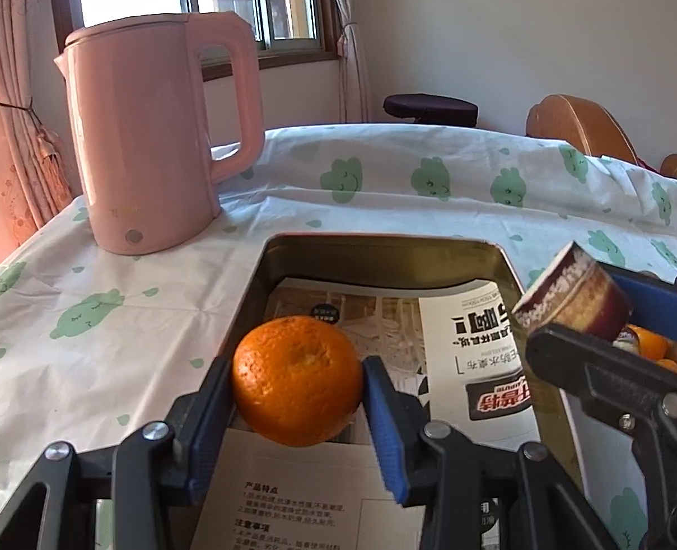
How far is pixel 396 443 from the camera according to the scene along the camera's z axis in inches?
2.98

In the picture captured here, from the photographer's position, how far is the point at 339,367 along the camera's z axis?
0.103m

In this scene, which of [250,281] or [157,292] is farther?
[157,292]

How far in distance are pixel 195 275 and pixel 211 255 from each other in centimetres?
3.0

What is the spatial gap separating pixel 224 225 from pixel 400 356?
0.215m

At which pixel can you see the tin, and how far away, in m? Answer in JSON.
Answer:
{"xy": [385, 247], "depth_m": 0.219}

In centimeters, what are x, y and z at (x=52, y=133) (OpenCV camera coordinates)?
(-67.3, -35.3, 55.6)

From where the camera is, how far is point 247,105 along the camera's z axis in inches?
11.04

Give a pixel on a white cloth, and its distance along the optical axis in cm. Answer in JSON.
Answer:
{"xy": [83, 288], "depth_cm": 23.6}

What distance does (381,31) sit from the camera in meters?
2.002

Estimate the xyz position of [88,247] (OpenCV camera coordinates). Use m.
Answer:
(-0.253, -0.030, 0.281)

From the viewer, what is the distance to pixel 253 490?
12.7 cm

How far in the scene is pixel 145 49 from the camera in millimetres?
195

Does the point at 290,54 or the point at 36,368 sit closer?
the point at 36,368

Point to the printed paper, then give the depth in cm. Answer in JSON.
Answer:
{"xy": [469, 338], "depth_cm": 19.5}

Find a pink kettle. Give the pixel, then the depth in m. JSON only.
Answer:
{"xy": [155, 136], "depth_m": 0.241}

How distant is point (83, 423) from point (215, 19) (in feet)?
1.051

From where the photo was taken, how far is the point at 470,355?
0.611ft

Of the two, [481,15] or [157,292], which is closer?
[157,292]

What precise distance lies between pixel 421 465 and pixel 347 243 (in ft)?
0.537

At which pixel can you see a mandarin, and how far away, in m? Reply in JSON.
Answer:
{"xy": [297, 380], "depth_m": 0.098}

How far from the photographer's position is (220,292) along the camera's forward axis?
23.7 cm
